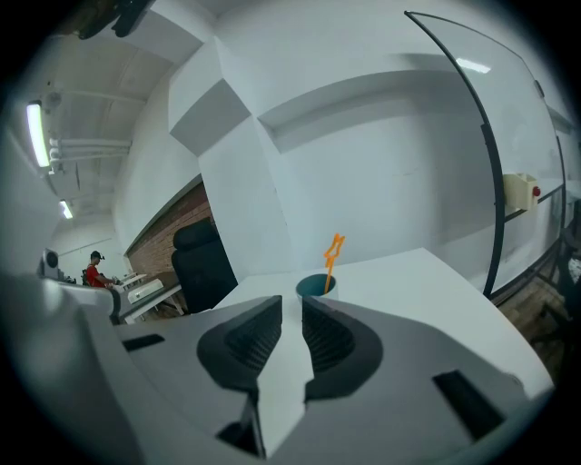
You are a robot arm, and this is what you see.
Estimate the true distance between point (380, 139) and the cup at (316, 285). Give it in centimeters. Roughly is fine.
roughly 69 cm
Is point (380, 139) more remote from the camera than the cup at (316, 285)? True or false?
true
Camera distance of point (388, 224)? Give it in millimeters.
The depth is 581 mm.
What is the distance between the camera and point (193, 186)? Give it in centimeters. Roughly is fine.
Depth: 86 cm.
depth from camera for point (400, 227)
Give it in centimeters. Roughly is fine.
Its depth is about 56 cm.
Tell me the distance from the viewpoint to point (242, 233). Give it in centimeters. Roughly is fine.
Roughly 63 cm.
